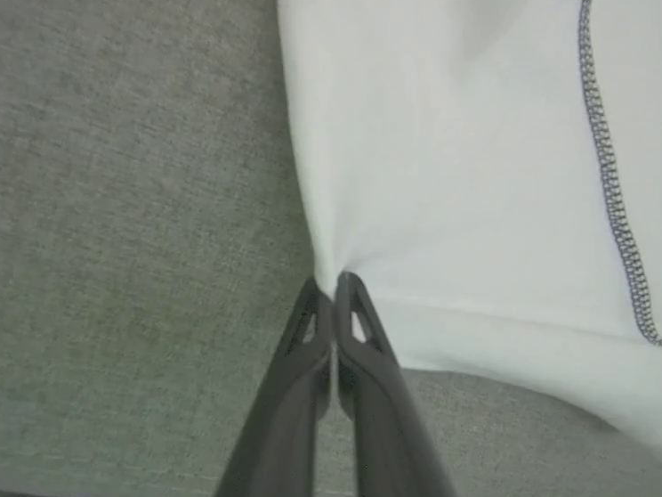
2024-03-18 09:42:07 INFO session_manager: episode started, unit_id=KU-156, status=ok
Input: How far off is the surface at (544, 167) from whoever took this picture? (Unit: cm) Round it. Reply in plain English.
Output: That's 15 cm.
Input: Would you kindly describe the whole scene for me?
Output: A piece of white fabric with a line of dark stitching lies on a grey, textured surface. The two dark fingers of a gripper reach in from the bottom of the view and meet at the fabric's edge.
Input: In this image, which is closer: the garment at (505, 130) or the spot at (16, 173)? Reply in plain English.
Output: Going with the spot at (16, 173).
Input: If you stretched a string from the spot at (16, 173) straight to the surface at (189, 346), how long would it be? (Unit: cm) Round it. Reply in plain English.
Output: The distance is about 6 cm.
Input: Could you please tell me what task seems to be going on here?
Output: A gripper seems to be grasping the edge of a piece of white fabric, perhaps to move or fold it.
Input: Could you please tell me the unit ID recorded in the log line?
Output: The unit ID recorded in the log line is KU-156.
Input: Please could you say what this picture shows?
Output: The picture shows a close-up of dark gripper fingers at the edge of a white fabric item with dark stitching, on a grey surface.
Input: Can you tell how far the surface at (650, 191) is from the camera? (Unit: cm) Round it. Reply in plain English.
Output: 17 cm, roughly.
